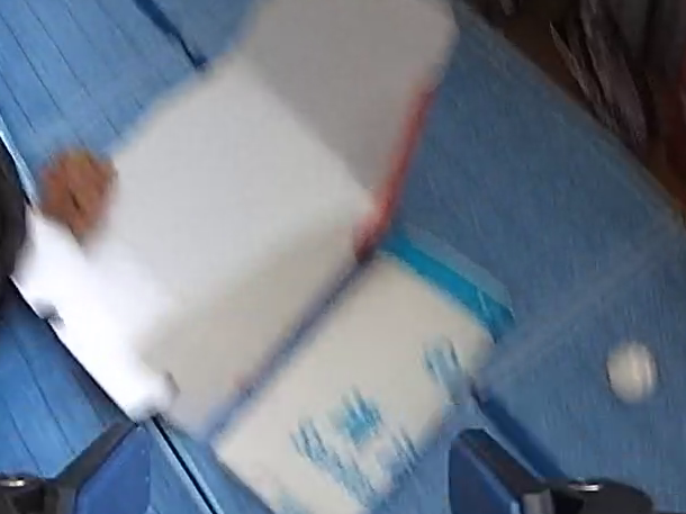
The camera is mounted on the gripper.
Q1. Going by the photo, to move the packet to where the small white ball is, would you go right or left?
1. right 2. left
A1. 1

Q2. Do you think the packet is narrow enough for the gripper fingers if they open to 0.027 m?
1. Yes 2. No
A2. 2

